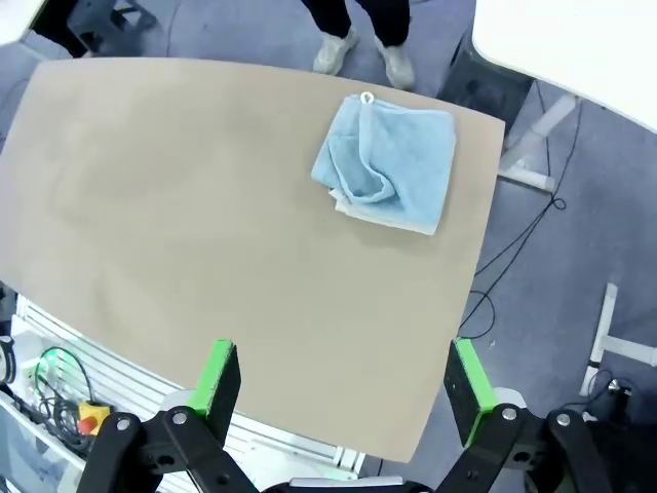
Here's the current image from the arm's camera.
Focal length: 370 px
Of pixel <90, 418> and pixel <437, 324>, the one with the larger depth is pixel <90, 418>.
